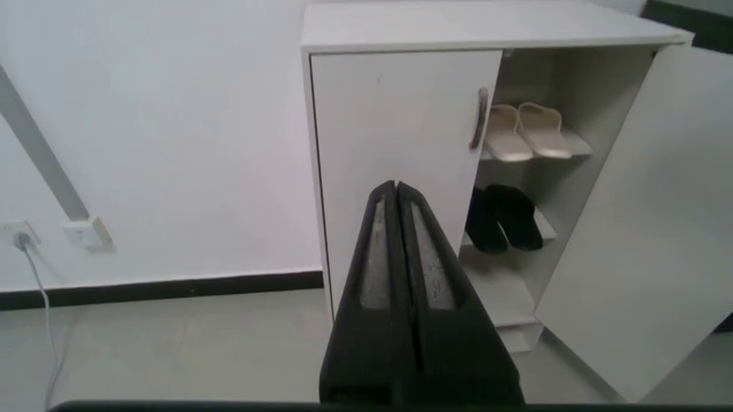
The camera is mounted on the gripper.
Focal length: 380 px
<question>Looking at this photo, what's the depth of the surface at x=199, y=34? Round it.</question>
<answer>0.62 m</answer>
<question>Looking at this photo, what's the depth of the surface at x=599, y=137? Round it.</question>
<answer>0.60 m</answer>
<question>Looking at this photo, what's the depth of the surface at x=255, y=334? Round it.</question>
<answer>0.93 m</answer>
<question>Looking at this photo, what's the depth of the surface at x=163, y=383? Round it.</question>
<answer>0.84 m</answer>
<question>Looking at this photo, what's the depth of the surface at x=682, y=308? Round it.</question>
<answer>0.54 m</answer>
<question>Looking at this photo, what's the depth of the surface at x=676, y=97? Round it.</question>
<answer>0.47 m</answer>
